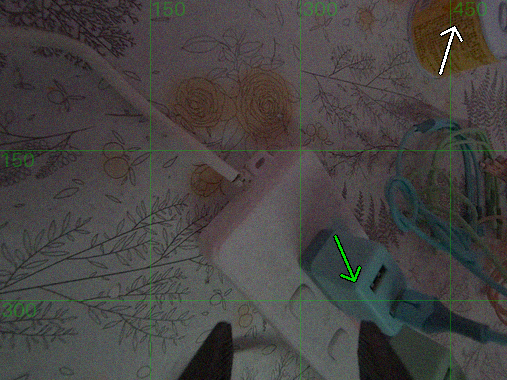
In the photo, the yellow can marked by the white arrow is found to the right of the gripper.
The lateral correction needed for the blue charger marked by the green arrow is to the right.
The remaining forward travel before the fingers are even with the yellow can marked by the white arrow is 19.7cm.
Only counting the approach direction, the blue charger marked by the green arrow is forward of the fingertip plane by 3.4cm.
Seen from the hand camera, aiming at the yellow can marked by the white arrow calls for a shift up.
